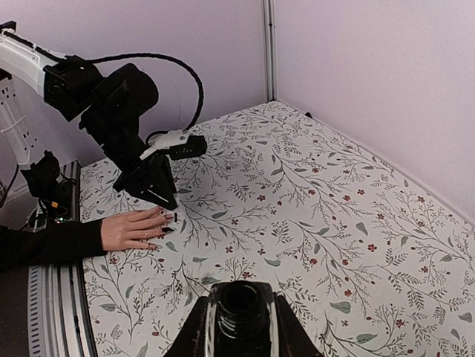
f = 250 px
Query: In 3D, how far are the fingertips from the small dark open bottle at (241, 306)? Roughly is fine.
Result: 0.02 m
